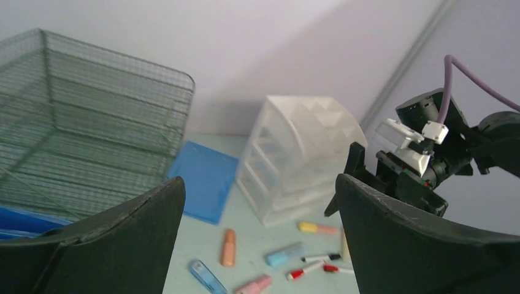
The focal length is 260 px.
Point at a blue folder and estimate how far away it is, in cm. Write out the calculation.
Location: (205, 166)
Opposite edges: (168, 171), (228, 192)
Apparent size = √((228 - 168)² + (192 - 171)²) = 64 px
Physical size ≈ 16.0 cm
Distance = focal length × physical size / apparent size = 260 × 16.0 / 64 = 65.0 cm
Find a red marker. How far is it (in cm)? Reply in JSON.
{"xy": [295, 275], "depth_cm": 55.5}
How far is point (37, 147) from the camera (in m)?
0.584
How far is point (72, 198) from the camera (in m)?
0.523
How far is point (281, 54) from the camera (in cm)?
75.2
